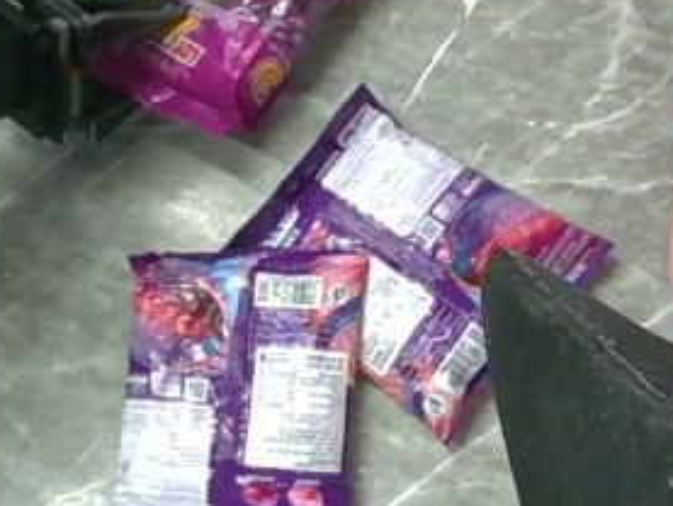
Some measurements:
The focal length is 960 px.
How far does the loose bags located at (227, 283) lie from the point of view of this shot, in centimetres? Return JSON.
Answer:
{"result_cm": 51.8}
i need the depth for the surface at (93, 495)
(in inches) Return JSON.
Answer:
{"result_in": 20.9}
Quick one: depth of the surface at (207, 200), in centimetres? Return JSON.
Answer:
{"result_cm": 57.1}
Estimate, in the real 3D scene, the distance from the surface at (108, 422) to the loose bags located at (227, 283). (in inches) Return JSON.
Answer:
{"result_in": 4.3}
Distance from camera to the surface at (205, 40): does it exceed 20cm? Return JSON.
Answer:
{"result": true}
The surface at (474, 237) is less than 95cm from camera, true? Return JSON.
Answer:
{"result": true}
